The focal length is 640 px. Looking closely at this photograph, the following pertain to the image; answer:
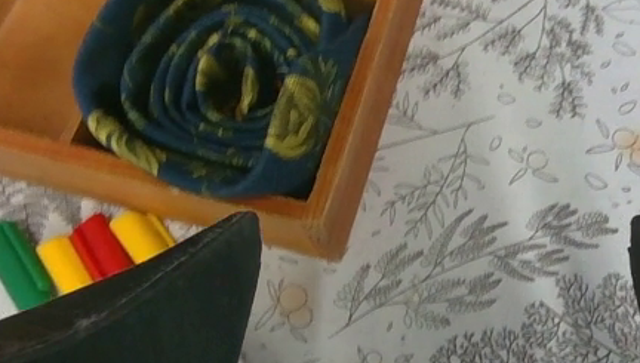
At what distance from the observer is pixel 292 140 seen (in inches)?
7.48

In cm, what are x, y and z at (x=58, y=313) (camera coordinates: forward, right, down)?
(9.8, -3.5, 1.8)

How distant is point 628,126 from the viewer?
0.241 m

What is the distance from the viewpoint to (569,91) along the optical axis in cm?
25.1

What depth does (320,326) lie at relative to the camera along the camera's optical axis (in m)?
0.236

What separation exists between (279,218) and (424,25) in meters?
0.119

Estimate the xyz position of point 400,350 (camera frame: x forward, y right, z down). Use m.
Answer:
(0.228, 0.029, 0.060)

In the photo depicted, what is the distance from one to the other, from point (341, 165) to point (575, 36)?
0.130m

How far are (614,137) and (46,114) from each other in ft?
0.749

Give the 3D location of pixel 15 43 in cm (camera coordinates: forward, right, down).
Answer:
(29.6, -12.5, -5.9)

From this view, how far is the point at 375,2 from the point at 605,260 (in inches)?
4.98

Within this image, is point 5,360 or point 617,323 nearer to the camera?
point 5,360

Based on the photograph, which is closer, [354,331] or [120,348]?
[120,348]

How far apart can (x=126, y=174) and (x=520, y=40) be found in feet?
0.532

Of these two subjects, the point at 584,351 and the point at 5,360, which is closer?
the point at 5,360

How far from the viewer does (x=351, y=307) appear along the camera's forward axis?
237 mm

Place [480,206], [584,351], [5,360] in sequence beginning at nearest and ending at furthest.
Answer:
[5,360], [584,351], [480,206]

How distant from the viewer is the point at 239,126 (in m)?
0.225

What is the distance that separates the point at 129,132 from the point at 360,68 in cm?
7.4

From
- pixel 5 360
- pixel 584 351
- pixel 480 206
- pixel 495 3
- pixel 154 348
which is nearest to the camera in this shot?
pixel 5 360

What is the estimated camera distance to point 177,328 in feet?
0.370

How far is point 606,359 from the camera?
0.214 meters

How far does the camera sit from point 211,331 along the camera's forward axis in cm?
12.7
